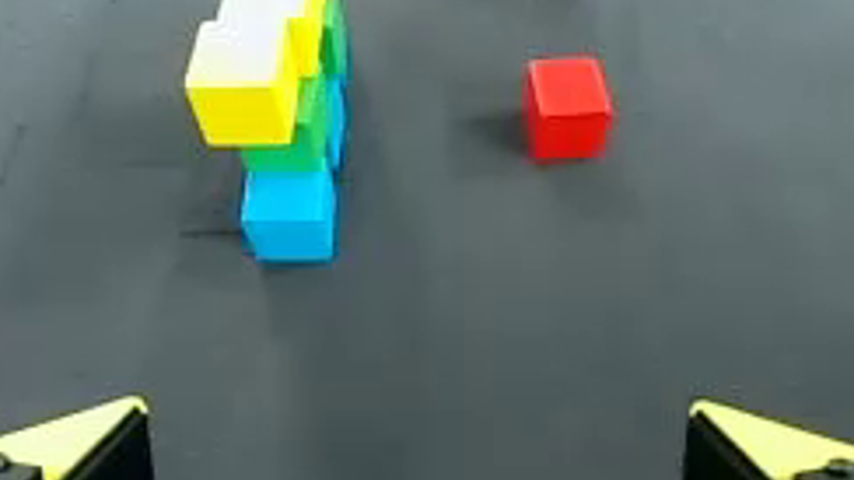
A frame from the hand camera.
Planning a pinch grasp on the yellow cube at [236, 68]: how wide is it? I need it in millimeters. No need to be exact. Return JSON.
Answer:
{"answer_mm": 35}
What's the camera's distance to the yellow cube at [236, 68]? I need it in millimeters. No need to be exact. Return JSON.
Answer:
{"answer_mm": 230}
